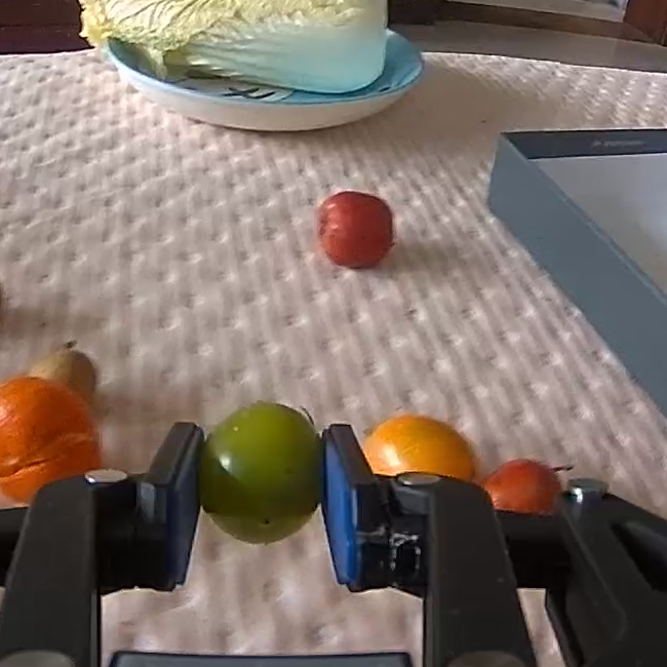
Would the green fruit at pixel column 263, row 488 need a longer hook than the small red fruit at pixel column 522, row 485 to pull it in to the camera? No
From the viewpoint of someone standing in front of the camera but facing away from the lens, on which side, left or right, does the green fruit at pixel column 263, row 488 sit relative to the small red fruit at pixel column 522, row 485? Left
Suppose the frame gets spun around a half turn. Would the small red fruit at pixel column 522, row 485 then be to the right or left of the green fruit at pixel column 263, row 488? Left
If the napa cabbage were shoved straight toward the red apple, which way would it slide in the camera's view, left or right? Right
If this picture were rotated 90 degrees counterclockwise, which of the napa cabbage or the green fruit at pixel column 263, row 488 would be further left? The napa cabbage
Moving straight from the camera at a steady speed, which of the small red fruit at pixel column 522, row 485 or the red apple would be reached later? The red apple
